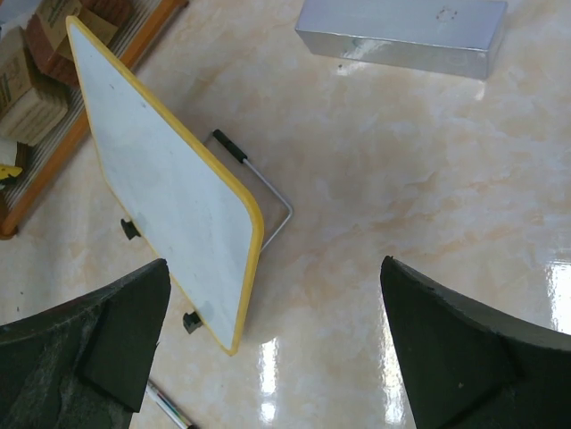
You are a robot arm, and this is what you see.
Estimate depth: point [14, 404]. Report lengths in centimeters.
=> approx. 6.7 cm
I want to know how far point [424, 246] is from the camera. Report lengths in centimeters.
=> approx. 29.1 cm
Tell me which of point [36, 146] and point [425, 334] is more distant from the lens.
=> point [36, 146]
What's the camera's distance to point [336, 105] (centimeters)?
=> approx. 34.4 cm
